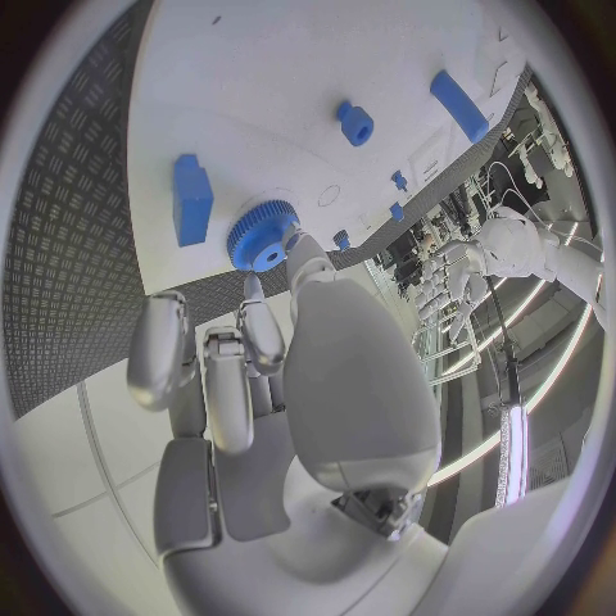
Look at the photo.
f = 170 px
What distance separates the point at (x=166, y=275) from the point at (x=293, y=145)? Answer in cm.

They're about 11.4 cm apart.

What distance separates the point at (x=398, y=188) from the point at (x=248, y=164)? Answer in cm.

They're about 18.1 cm apart.

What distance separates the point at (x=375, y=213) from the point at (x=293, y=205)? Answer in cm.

They're about 18.9 cm apart.

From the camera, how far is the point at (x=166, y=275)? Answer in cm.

10.7 cm.

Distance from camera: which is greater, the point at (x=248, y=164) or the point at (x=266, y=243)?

The point at (x=266, y=243) is the more distant one.

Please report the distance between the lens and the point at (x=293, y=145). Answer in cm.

Depth: 7.9 cm.

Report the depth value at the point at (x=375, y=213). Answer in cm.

About 25.8 cm from the camera.

